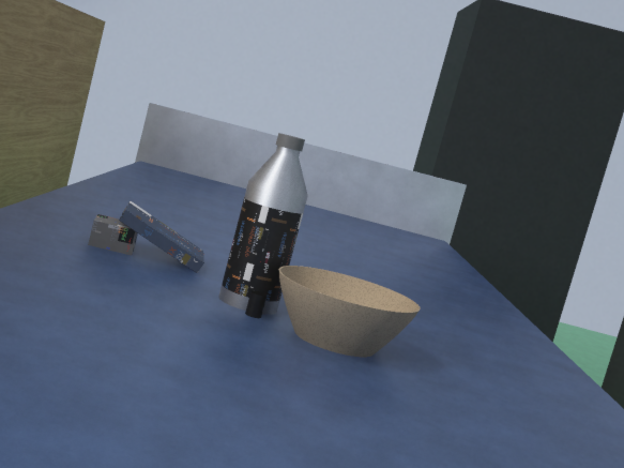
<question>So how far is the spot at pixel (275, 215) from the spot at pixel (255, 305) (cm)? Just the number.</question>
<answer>10</answer>
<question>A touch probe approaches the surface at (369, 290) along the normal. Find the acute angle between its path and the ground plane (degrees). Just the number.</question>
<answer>22</answer>
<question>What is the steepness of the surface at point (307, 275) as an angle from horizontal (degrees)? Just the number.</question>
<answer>68</answer>
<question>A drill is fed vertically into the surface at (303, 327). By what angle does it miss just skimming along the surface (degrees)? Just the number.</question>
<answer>34</answer>
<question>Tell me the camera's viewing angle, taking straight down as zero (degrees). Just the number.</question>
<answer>82</answer>
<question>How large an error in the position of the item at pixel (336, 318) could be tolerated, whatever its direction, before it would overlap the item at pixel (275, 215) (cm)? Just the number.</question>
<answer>1</answer>
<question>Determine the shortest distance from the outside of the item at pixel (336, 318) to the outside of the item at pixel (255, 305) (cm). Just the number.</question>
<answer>2</answer>
